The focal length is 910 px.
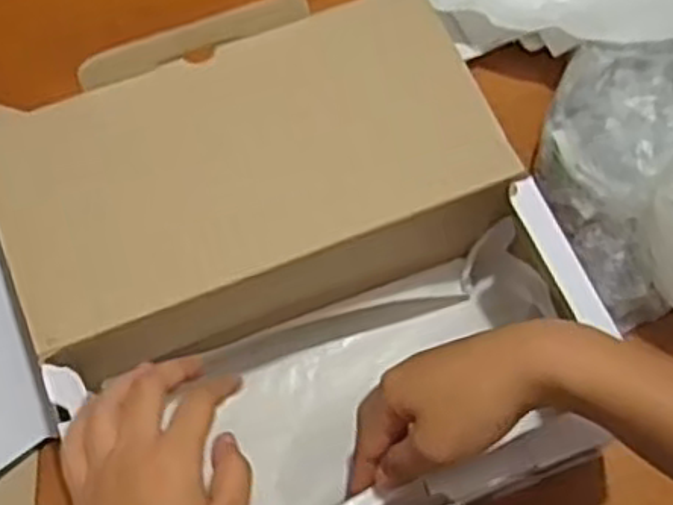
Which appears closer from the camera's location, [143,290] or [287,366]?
[143,290]

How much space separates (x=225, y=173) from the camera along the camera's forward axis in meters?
0.533

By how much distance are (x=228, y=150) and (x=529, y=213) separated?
0.576ft

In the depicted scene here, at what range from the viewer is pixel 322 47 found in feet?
1.780

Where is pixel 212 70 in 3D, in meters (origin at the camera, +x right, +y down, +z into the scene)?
(-0.072, -0.105, 0.541)

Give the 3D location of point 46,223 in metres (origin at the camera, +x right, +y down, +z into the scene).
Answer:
(-0.160, -0.016, 0.503)

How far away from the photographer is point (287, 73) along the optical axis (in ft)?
1.776

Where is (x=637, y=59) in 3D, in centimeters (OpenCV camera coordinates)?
(18.6, -11.8, 57.7)

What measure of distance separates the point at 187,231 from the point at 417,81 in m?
0.158

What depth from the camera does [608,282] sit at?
56.3cm

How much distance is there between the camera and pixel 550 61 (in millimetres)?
641

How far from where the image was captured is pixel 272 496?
1.709 feet

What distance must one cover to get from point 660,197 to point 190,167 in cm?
26.3

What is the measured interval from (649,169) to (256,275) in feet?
0.766

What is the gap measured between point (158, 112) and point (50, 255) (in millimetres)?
104

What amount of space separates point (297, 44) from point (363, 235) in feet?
0.387

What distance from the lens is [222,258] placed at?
52.0 cm

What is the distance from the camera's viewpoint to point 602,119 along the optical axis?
1.838ft

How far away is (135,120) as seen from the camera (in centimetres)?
53.1
